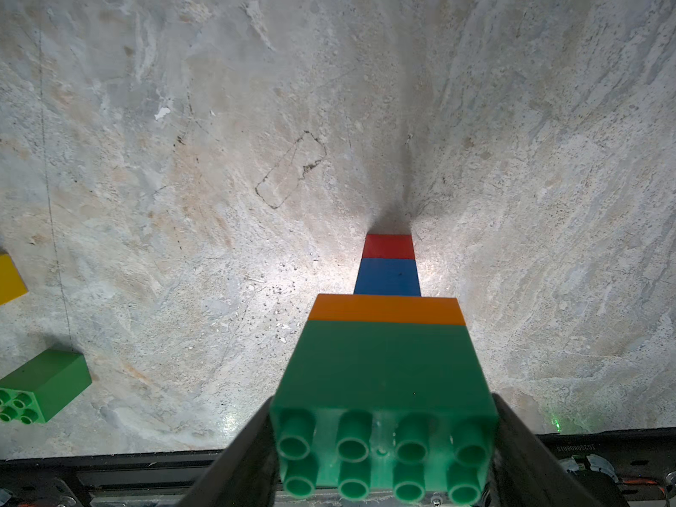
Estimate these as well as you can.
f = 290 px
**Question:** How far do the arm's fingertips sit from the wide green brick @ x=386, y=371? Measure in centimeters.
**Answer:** 1.7 centimeters, roughly.

